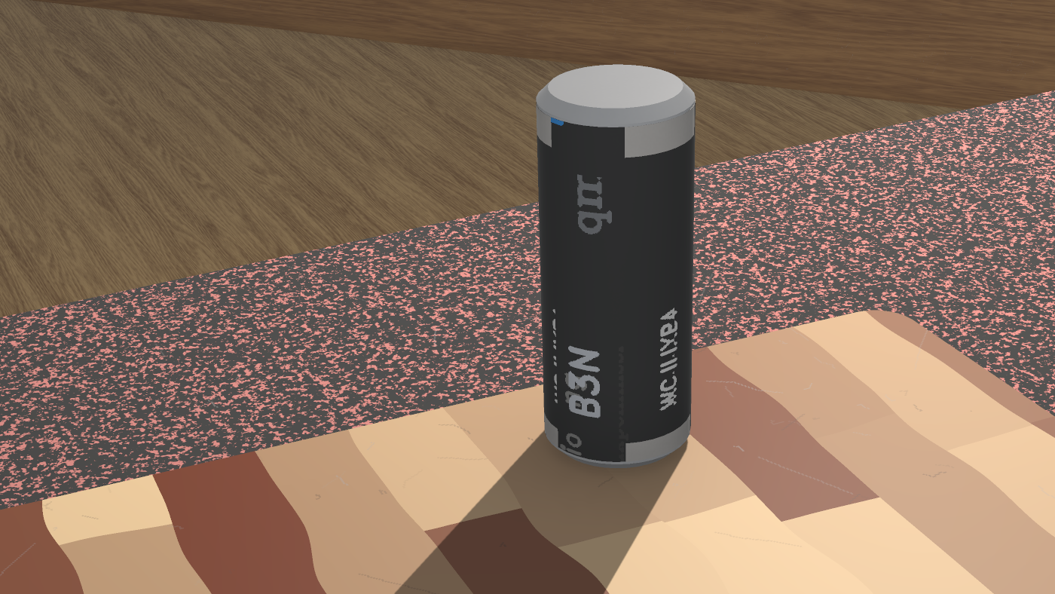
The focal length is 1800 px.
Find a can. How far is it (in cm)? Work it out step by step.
Position in the image: (616, 261)
Edge pixels: (615, 65), (615, 467)
Size in the image = 467 - 65 = 402 px
Real size ≈ 14.0 cm
Distance = focal length · real size / size in the image = 1800 · 14.0 / 402 = 62.7 cm
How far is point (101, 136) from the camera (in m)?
3.717
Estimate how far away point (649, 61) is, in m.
3.989
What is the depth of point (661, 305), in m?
0.607
